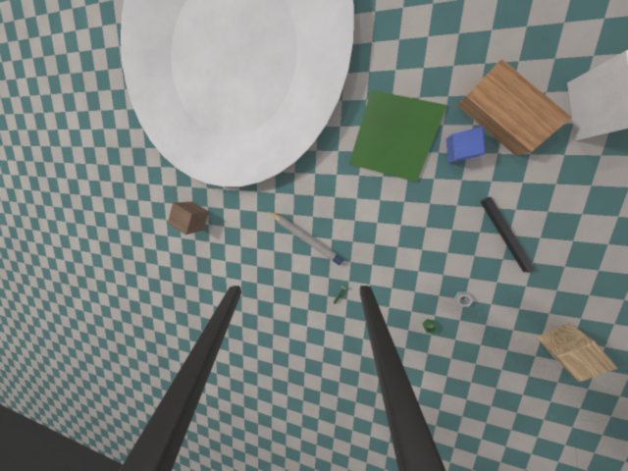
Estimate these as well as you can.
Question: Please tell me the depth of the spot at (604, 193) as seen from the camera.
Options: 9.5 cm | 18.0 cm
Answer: 18.0 cm

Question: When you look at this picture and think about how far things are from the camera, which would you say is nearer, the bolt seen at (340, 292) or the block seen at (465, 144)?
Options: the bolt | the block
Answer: the block

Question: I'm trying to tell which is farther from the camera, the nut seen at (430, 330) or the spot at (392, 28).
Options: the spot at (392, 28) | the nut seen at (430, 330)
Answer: the nut seen at (430, 330)

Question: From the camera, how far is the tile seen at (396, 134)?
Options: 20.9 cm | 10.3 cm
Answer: 20.9 cm

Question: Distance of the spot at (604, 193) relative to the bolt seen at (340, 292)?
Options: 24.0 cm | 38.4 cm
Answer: 24.0 cm

